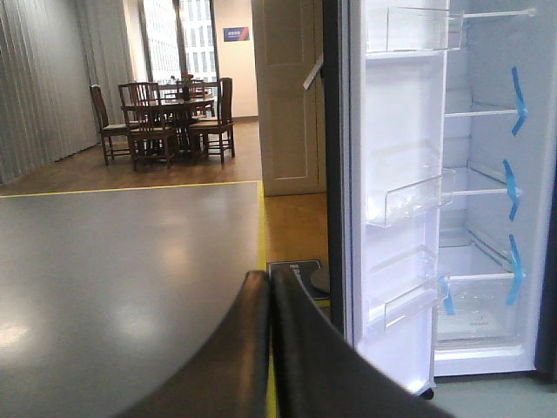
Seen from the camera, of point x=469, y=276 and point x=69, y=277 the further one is point x=69, y=277.
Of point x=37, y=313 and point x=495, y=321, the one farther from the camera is point x=37, y=313.
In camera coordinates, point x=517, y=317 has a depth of 1.44 metres.
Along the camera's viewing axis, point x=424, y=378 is 1.32 metres out.
